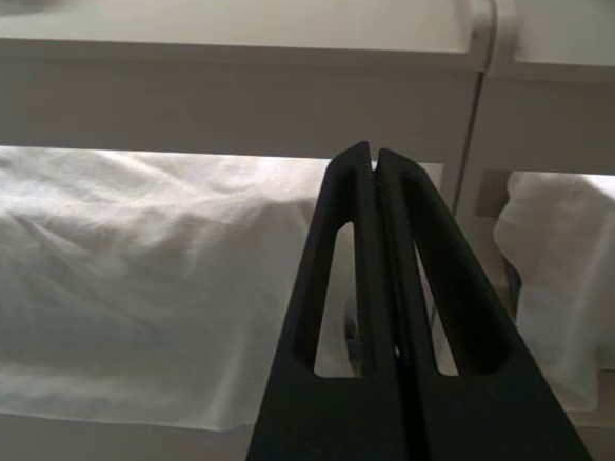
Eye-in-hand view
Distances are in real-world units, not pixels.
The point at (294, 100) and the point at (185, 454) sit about 60.9 centimetres from each other.
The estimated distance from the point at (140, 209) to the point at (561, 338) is 52.2 centimetres.
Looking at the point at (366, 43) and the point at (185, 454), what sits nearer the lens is the point at (366, 43).
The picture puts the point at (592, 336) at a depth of 81.0 centimetres.
